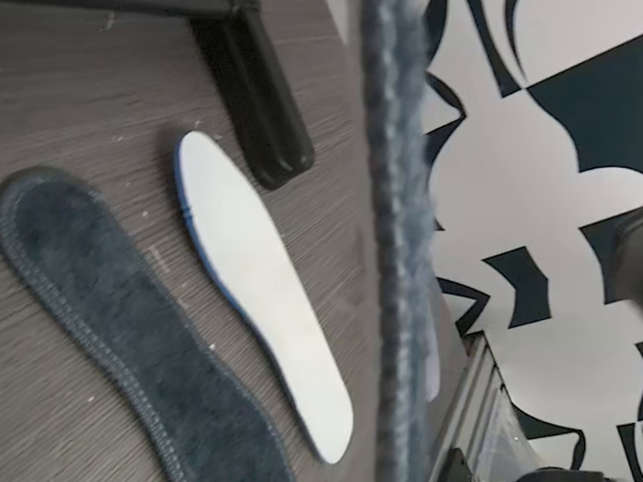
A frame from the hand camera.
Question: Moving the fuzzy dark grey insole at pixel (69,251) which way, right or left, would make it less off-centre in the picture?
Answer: Right.

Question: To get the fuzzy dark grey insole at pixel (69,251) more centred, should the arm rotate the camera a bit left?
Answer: Yes.

